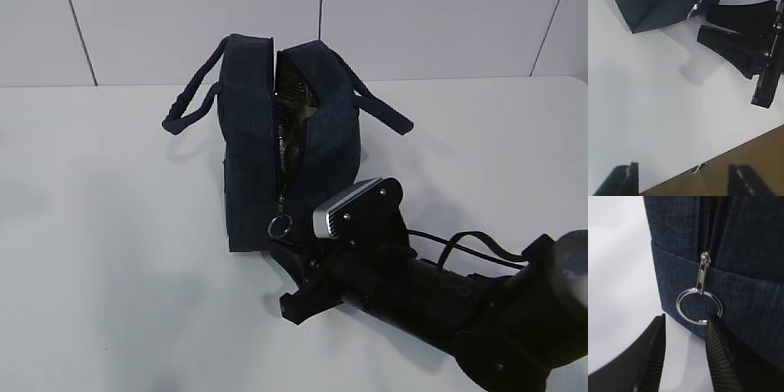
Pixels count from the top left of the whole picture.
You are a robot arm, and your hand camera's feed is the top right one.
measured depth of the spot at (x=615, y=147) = 453mm
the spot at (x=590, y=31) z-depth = 474mm
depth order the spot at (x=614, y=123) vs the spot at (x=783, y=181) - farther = the spot at (x=783, y=181)
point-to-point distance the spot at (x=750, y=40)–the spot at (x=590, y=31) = 185mm
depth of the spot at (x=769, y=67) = 378mm
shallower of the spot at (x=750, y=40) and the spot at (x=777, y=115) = the spot at (x=750, y=40)
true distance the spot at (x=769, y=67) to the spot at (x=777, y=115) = 163mm
